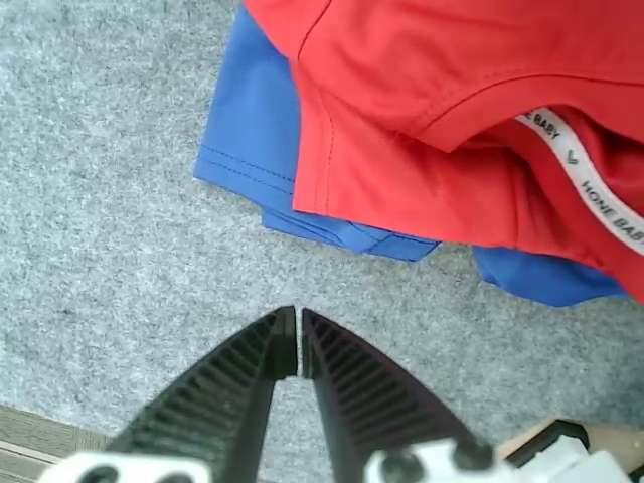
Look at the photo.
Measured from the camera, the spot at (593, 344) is 22.7 cm away.
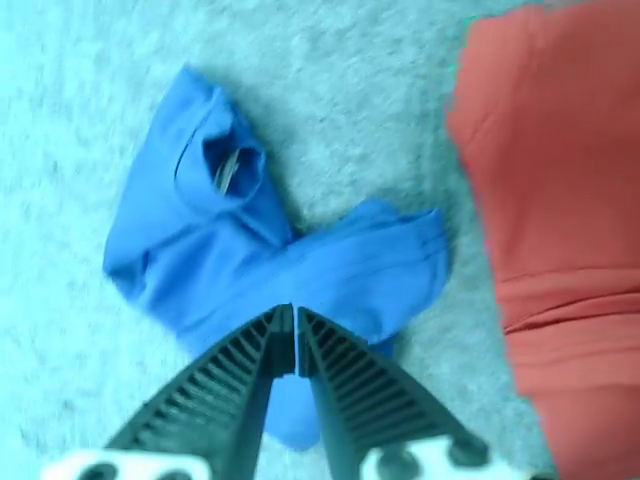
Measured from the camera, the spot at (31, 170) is 29.1 cm away.
